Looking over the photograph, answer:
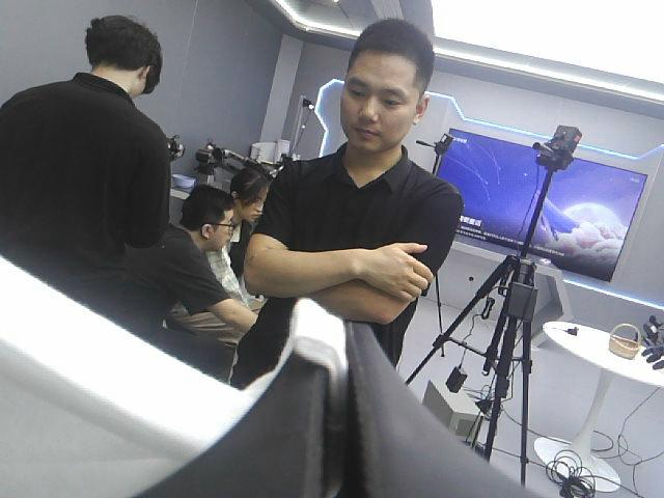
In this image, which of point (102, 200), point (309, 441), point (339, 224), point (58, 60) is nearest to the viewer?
point (309, 441)

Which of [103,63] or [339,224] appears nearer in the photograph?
[339,224]

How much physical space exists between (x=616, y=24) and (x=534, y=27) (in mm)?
454

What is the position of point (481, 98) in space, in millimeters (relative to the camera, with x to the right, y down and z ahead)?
(1207, -1016, 4119)

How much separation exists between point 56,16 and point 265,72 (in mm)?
1975

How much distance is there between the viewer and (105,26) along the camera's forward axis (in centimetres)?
133.1

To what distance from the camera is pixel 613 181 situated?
404.1 cm

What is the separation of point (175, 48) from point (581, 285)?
11.319 ft

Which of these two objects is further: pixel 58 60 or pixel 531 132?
pixel 531 132

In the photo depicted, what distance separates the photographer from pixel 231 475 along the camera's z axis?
0.063m

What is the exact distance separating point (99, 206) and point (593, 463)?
2668 millimetres

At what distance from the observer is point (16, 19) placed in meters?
1.870

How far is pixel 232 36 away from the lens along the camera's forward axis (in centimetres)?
335.3

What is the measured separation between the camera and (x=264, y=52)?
12.443 feet

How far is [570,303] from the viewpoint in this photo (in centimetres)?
413.9

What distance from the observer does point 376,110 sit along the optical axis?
3.056 ft

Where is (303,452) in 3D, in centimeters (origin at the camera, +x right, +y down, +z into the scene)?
(-0.4, 3.1, 6.9)

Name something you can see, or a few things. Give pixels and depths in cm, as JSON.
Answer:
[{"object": "T-shirt", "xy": [311, 331], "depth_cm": 11.2}]
